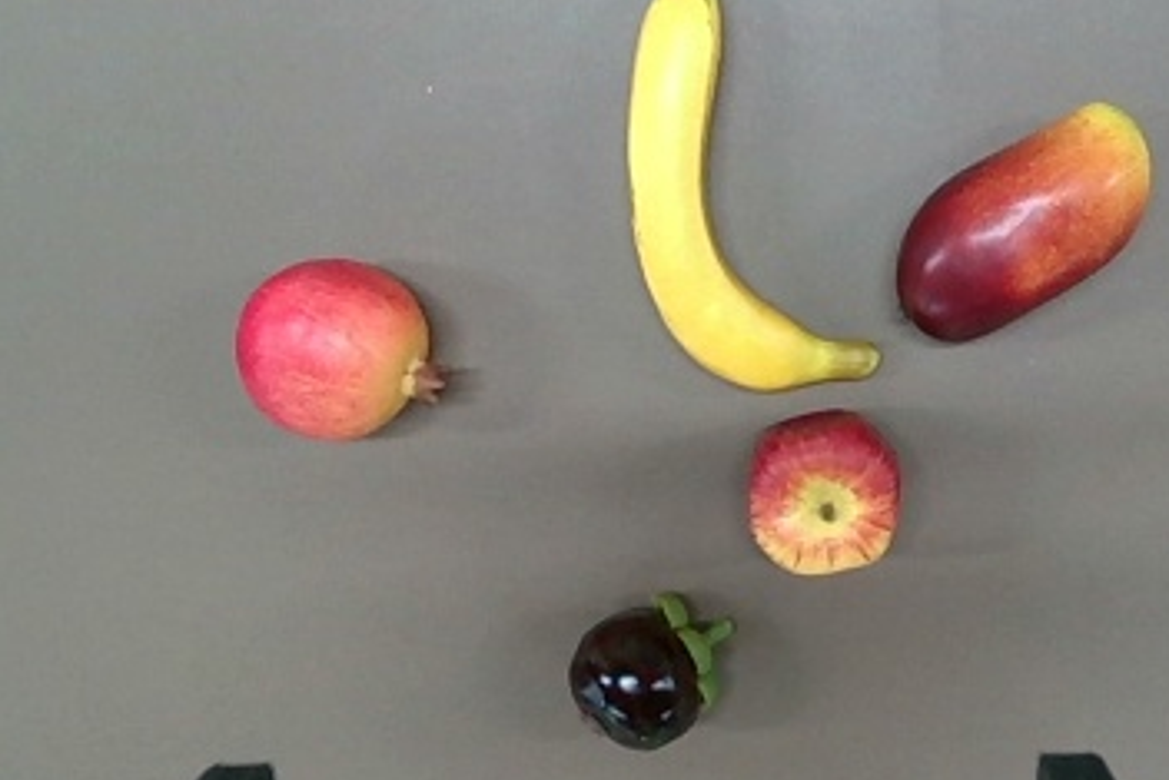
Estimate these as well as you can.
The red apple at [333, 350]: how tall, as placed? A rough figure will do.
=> Its top is 66 mm up.
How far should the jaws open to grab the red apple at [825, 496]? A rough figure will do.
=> It's about 60 mm across.
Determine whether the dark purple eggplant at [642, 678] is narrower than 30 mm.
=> No
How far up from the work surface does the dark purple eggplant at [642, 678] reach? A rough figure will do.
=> Its top is 55 mm up.
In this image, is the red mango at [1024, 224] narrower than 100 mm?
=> Yes
